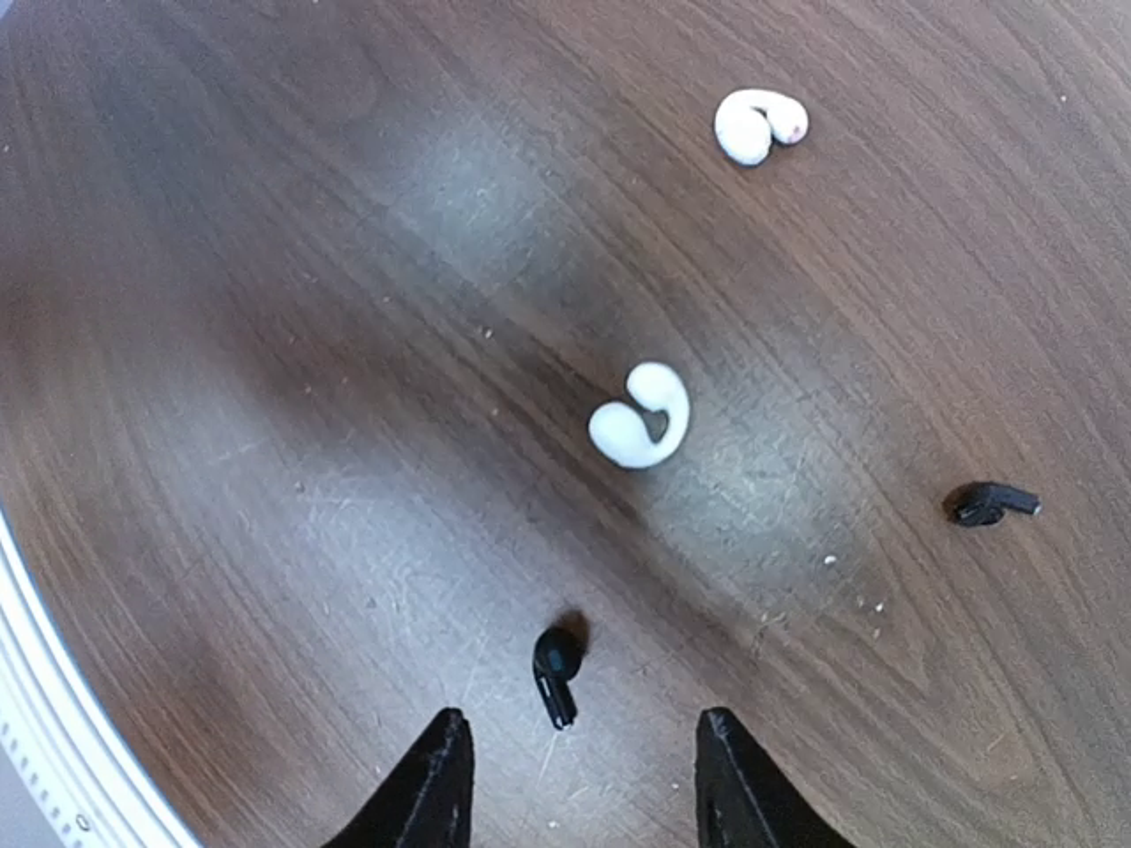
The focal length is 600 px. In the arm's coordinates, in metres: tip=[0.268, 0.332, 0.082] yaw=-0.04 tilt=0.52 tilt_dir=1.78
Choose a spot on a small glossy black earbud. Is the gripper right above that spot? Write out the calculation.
Small glossy black earbud: pixel (559, 652)
Where the gripper would land: (618, 635)
Offset right in the picture ≈ -0.016 m
Offset up in the picture ≈ -0.004 m
Picture right, in the arm's axes = (cos(yaw), sin(yaw)) = (cos(-0.04), sin(-0.04)) = (0.999, -0.040)
Picture up, in the arm's axes = (-sin(yaw), cos(yaw)) = (0.040, 0.999)
Move = offset right · picture right + offset up · picture up = -0.016 · (0.999, -0.040) + (-0.004) · (0.040, 0.999) = (-0.016, -0.003) m
Goal = tip + move = (0.268, 0.332) + (-0.016, -0.003) = (0.252, 0.329) m
Length of the move = √((-0.016)² + (-0.003)²) = 0.016 m
Lined up (within 0.02 m)? 0.016 < 0.02, so yes
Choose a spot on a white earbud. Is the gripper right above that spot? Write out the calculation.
White earbud: pixel (619, 431)
Where the gripper would land: (618, 635)
Offset right in the picture ≈ 0.003 m
Offset up in the picture ≈ 0.057 m
Picture right, in the arm's axes = (cos(yaw), sin(yaw)) = (cos(-0.04), sin(-0.04)) = (0.999, -0.040)
Picture up, in the arm's axes = (-sin(yaw), cos(yaw)) = (0.040, 0.999)
Move = offset right · picture right + offset up · picture up = 0.003 · (0.999, -0.040) + 0.057 · (0.040, 0.999) = (0.005, 0.057) m
Goal = tip + move = (0.268, 0.332) + (0.005, 0.057) = (0.273, 0.389) m
Length of the move = √(0.005² + 0.057²) = 0.057 m
Lined up (within 0.02 m)? 0.057 ≥ 0.02, so no
